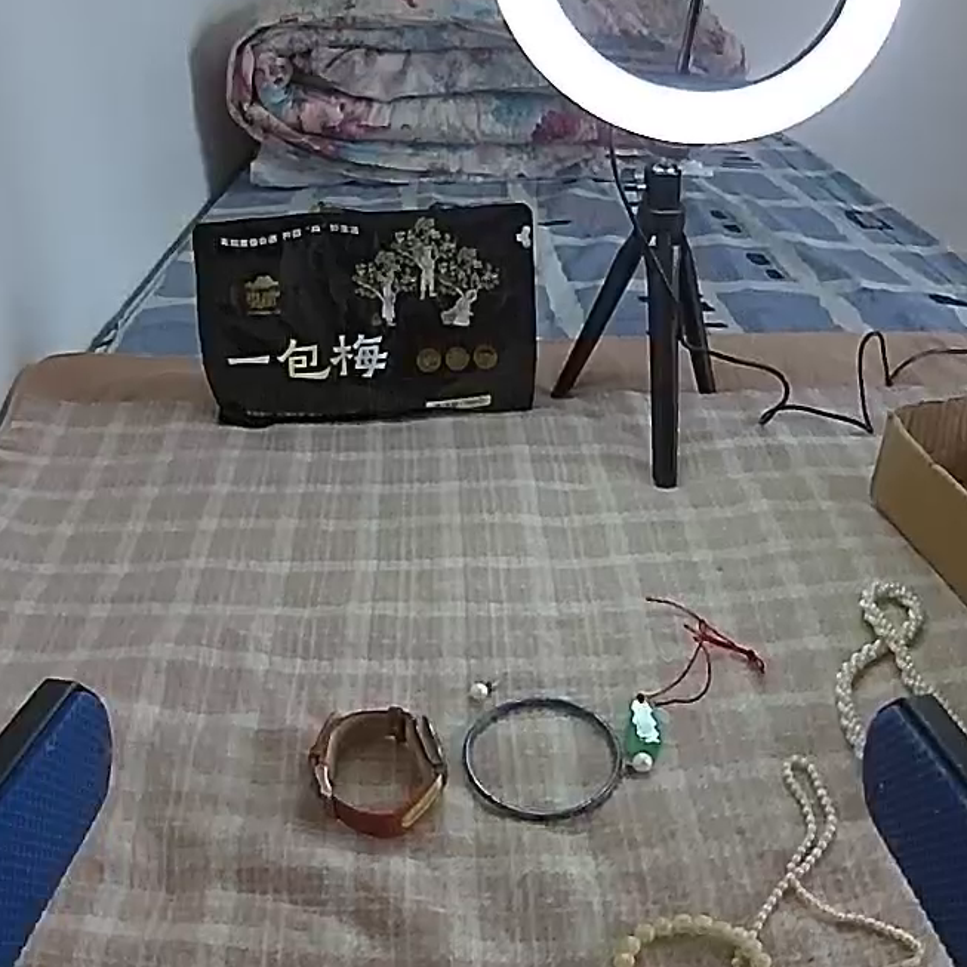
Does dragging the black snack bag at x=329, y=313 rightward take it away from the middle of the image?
no

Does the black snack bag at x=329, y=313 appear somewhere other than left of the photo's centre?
no

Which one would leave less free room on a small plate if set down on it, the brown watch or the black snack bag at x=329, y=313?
the black snack bag

